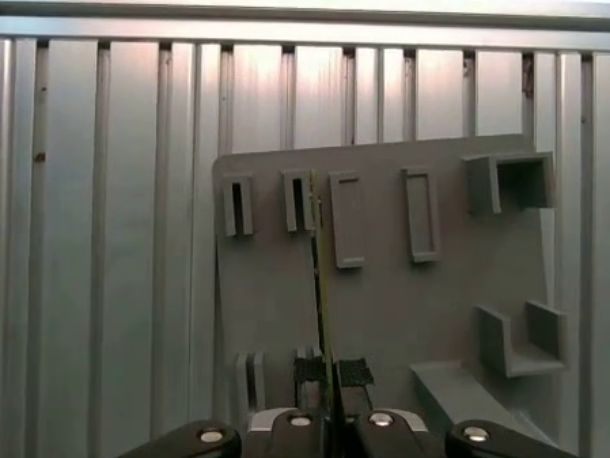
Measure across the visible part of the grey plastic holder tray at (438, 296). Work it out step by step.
True size ≈ 20.7 cm
Opposite edges: (219, 289), (544, 279)
Size in pixels = √((544 - 219)² + (289 - 279)²) = 325 px
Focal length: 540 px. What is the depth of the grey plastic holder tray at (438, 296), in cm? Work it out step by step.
Distance from the camera = focal length · true size / size in pixels = 540 · 20.7 / 325 = 34.4 cm
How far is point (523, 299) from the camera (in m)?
0.342
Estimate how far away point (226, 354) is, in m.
0.337
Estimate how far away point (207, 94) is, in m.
0.349
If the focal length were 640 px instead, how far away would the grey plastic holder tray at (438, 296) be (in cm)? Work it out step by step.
Distance from the camera = focal length · true size / size in pixels = 640 · 20.7 / 325 = 40.8 cm
